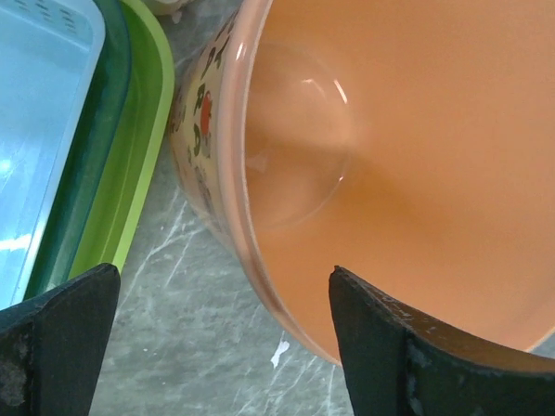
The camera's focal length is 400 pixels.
Along the approach axis only, how far from the fingertips to the bucket at (399, 132)? Measure in meters.
=> 0.22m
The bucket at (399, 132), left or right of the fingertips, and how much? Measure in meters.
=> right: 0.15m
